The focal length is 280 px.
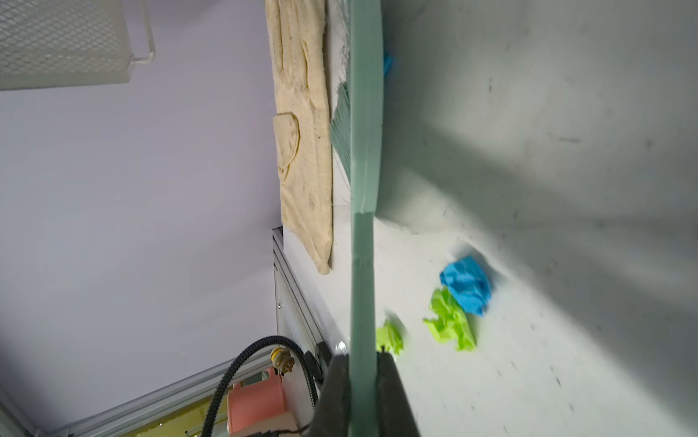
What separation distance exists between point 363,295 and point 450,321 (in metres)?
0.06

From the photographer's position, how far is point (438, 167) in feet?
0.42

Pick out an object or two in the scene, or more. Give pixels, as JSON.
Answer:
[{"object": "mint bristle brush", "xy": [366, 98]}]

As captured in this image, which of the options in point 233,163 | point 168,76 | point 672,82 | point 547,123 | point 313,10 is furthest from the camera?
point 233,163

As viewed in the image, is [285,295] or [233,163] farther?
[285,295]

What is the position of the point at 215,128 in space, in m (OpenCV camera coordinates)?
(-0.183, -0.116, 0.386)

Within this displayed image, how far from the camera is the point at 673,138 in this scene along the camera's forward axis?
62mm

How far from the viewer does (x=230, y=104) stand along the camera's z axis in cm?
37.9

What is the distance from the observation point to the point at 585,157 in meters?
0.08

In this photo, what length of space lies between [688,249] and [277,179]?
0.45 meters

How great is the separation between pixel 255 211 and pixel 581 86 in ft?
1.50

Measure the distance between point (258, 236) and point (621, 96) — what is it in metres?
0.49

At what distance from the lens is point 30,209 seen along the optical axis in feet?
1.13

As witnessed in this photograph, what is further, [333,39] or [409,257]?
[333,39]

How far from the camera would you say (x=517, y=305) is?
0.11 metres

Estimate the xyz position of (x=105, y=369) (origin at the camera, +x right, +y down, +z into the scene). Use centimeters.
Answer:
(-39.5, 22.8, 47.7)

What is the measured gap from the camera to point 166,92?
0.34 metres

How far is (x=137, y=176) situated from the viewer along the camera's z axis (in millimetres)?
373
